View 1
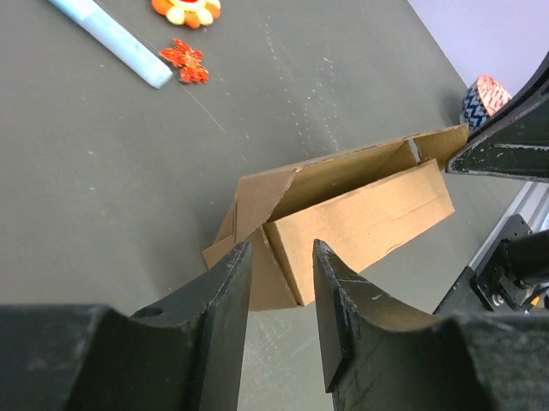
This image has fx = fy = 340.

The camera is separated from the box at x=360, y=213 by 21.6 cm.
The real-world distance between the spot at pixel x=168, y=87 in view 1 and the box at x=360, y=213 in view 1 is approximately 19.9 cm.
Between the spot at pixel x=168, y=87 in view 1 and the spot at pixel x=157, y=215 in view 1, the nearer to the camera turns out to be the spot at pixel x=157, y=215 in view 1.
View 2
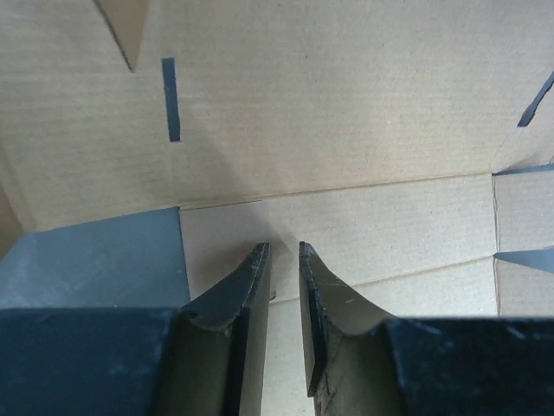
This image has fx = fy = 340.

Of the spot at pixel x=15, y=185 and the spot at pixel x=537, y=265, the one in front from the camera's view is the spot at pixel x=15, y=185.
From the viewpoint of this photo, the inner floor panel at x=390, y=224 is 17.3 cm away.
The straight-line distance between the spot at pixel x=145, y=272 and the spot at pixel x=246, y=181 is 5.6 cm.
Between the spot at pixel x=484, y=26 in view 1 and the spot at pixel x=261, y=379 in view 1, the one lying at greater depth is the spot at pixel x=484, y=26 in view 1.
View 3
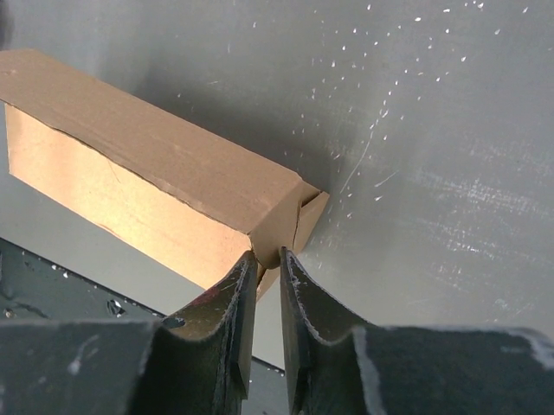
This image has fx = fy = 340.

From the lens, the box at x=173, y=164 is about 16.1 cm away.
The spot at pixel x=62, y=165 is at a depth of 18.5 cm.
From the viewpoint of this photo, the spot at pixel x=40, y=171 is 19.8 cm away.
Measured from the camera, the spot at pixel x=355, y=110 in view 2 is 15.6 cm away.
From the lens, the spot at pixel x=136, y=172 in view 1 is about 25.0 cm away.
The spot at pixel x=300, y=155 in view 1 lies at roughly 34.0 cm from the camera.
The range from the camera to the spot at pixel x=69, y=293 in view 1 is 20.2 cm.
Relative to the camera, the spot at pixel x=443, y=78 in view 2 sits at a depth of 16.7 cm.
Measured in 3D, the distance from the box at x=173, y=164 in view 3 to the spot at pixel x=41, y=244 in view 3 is 27.5 cm.
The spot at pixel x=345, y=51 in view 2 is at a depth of 14.9 cm.
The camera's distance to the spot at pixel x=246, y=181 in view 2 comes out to 14.8 cm.
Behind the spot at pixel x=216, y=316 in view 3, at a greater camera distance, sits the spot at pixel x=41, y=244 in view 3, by 26.8 cm.
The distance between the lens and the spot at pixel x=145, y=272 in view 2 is 13.9 cm.
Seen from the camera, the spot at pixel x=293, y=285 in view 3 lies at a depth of 10.2 cm.
